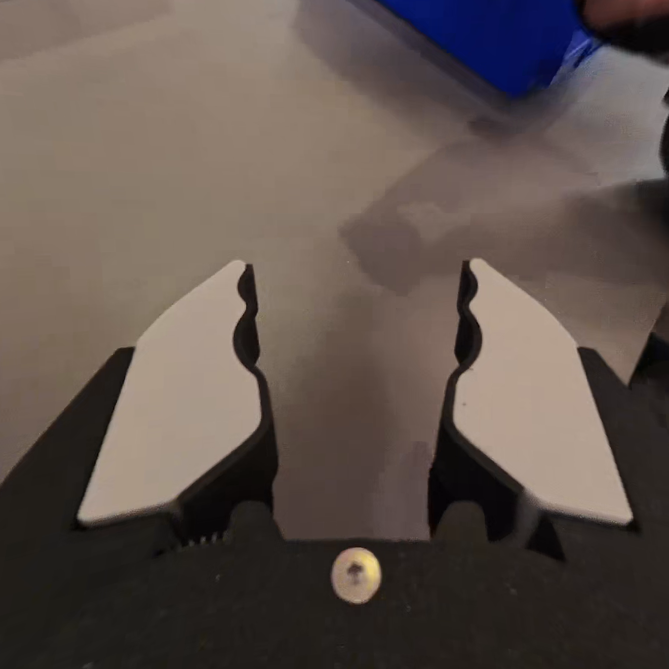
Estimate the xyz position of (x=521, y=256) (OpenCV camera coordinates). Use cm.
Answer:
(12.7, -5.4, 26.3)

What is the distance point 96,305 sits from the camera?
0.206 metres

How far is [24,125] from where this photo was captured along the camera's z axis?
0.239 metres

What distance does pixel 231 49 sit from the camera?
0.296m

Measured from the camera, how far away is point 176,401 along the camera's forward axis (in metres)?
0.080

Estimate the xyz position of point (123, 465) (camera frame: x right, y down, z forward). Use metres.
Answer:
(-0.033, 0.020, 0.071)

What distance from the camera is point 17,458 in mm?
179

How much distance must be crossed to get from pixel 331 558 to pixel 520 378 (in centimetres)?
5.0

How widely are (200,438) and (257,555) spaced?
25 mm

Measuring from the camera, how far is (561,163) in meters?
0.310

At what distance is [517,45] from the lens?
0.296 m

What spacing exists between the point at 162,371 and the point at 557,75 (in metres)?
0.375

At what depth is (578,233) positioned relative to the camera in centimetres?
28.1

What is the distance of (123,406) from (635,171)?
415 millimetres

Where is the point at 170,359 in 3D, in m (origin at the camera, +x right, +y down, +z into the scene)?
(-0.034, 0.005, 0.090)

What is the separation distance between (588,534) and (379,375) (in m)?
0.158

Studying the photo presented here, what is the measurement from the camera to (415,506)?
0.636 ft

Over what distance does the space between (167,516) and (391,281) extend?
19.3cm
